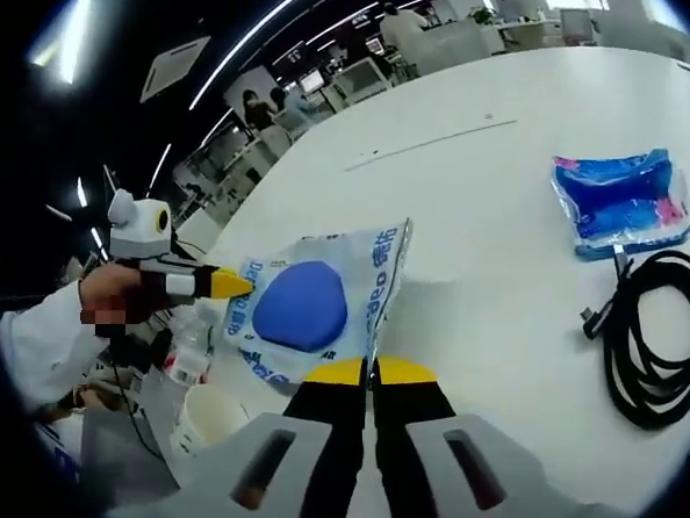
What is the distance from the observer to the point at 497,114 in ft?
0.869

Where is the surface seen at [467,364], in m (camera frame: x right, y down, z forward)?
(0.072, 0.064, 0.124)

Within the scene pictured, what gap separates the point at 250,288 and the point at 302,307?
100 millimetres

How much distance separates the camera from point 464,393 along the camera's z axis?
114 mm

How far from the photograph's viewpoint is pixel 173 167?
4255 mm

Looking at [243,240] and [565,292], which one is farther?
[243,240]

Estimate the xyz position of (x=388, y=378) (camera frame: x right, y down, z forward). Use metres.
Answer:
(0.016, 0.047, 0.088)

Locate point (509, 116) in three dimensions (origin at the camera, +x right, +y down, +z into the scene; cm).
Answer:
(22.9, -20.1, 24.5)

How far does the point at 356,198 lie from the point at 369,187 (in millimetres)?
24

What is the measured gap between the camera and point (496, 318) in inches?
5.10

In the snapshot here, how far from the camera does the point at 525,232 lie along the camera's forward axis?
0.148 metres

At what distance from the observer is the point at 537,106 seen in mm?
223

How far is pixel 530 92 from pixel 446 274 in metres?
0.391

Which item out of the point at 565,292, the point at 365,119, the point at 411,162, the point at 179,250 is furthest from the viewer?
the point at 179,250

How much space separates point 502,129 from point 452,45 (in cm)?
128.4

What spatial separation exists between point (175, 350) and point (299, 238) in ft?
0.768

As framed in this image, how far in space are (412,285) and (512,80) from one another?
499mm

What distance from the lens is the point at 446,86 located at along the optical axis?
18.22 inches

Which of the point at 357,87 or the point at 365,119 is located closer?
the point at 365,119

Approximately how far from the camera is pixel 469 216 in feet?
0.630

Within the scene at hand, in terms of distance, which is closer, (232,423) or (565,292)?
(565,292)

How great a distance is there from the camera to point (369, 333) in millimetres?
125

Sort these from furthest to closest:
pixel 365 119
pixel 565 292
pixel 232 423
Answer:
pixel 365 119 > pixel 232 423 > pixel 565 292
